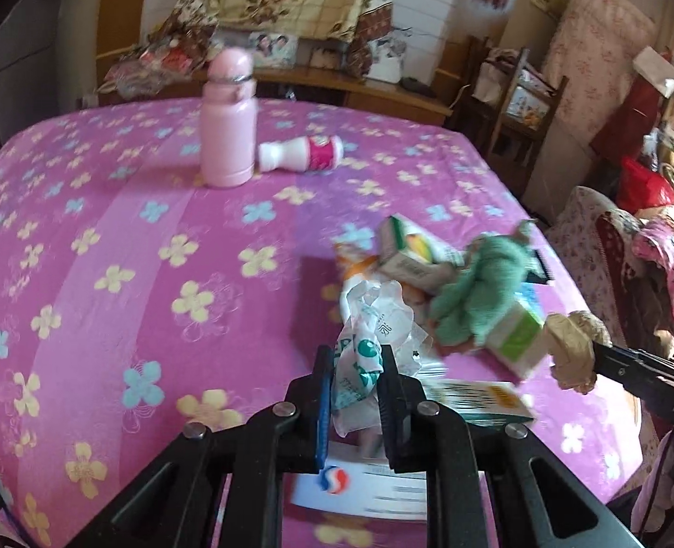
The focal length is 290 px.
How far is point <367, 151> from me, looking through this camera?
Answer: Maybe 48.2 centimeters.
does point <193, 248> sit further than 10 centimeters away from the lens
Write 1 for yes and 0 for no.
Answer: 1
Say the depth of point <378, 149>.
Answer: Roughly 50.3 centimeters from the viewpoint.
So how far away from us is point <424, 183> in this picture?
Answer: Its depth is about 44.3 centimeters.
how far away is point <246, 225> from the camera in this shot
Answer: The depth is 29.4 centimeters.
Measure the straight-line distance from point <367, 151> to point <193, 248>.
Answer: Approximately 35.2 centimeters.
